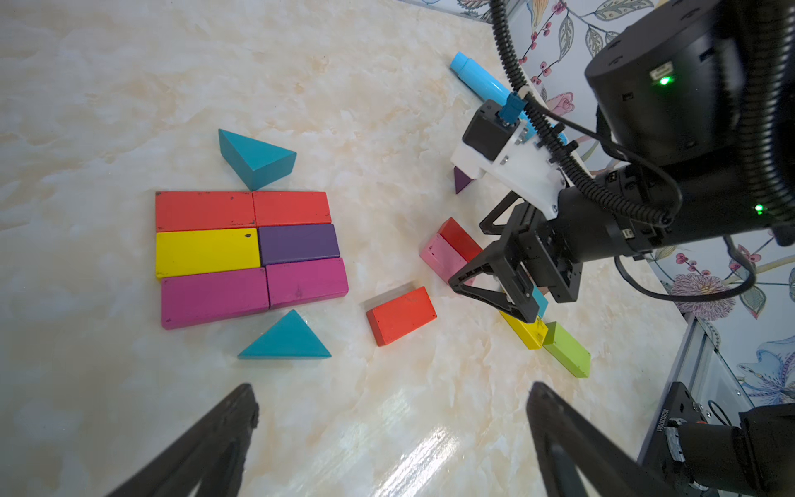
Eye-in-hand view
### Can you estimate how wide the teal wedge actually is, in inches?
1.4 inches

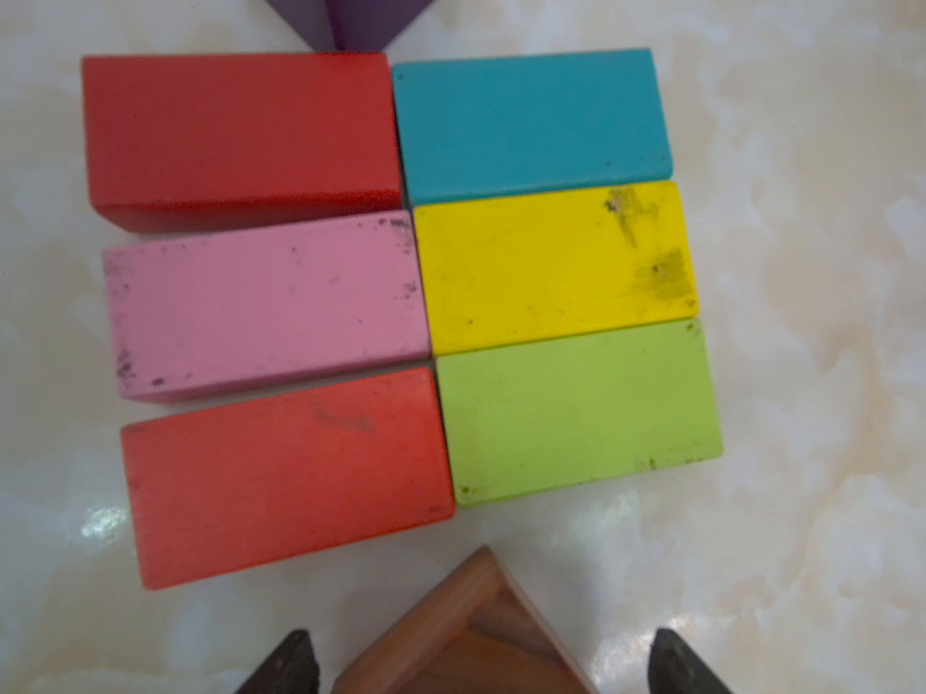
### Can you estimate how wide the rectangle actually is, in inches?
1.1 inches

